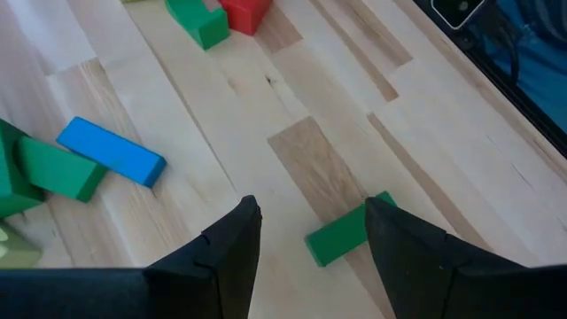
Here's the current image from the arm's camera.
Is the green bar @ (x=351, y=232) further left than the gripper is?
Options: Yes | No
No
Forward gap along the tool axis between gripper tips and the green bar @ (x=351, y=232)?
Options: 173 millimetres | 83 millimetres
83 millimetres
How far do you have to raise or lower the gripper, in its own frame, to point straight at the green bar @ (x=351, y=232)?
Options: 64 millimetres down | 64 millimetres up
64 millimetres down
